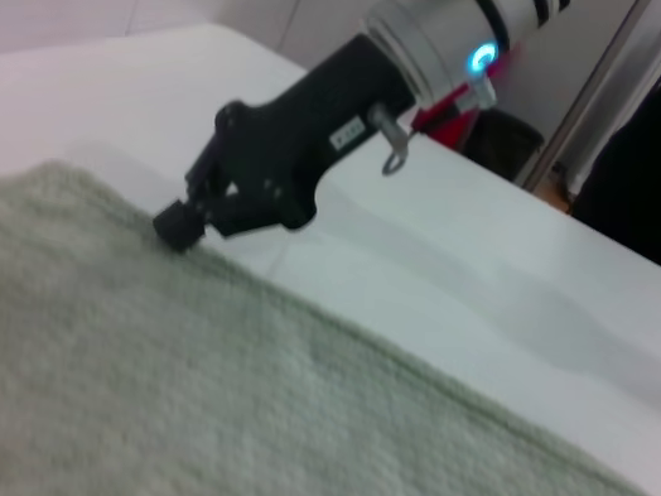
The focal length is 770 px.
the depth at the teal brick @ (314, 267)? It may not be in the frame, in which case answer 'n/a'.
n/a
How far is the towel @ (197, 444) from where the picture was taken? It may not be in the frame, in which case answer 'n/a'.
In this image, the depth of the towel @ (197, 444) is roughly 11.6 inches.
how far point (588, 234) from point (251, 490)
A straight line from point (588, 234) to point (251, 490) would be 21.9 inches long.
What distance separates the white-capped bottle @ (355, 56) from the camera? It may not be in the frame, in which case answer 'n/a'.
n/a
